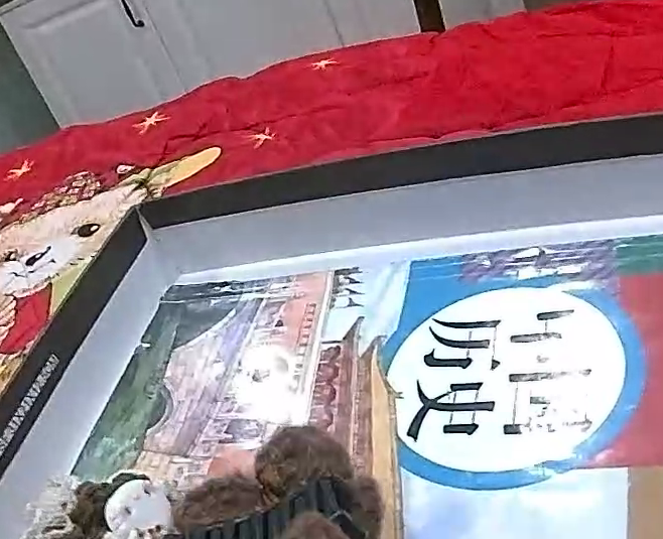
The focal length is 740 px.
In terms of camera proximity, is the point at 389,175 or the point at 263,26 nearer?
the point at 389,175

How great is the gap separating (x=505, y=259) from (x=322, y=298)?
0.222ft

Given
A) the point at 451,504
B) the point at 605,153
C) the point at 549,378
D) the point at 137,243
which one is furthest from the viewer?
the point at 137,243

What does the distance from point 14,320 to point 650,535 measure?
0.32 m

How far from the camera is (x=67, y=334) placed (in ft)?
0.90

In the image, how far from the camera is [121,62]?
1939mm

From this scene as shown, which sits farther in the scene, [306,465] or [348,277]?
[348,277]

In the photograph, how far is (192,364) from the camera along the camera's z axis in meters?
0.27

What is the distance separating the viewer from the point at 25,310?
1.225 ft

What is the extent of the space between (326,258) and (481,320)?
3.05 inches

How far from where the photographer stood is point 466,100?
0.39 meters

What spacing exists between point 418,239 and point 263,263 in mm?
66

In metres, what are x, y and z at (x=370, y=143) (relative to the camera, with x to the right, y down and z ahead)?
(0.021, -0.066, 0.388)

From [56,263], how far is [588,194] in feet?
0.94

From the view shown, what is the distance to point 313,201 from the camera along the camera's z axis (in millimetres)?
297

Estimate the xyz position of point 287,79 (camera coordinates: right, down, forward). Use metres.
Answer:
(-0.028, -0.130, 0.500)

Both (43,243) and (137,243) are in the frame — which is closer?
(137,243)

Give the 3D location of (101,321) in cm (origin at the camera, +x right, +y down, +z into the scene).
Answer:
(-9.2, 2.0, 29.0)

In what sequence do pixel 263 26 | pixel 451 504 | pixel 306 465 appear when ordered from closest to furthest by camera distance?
pixel 306 465 < pixel 451 504 < pixel 263 26

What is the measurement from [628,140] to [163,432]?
7.53 inches

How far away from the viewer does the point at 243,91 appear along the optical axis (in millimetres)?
519

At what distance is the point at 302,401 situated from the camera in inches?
9.35

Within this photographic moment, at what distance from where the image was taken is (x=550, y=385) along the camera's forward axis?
0.21m
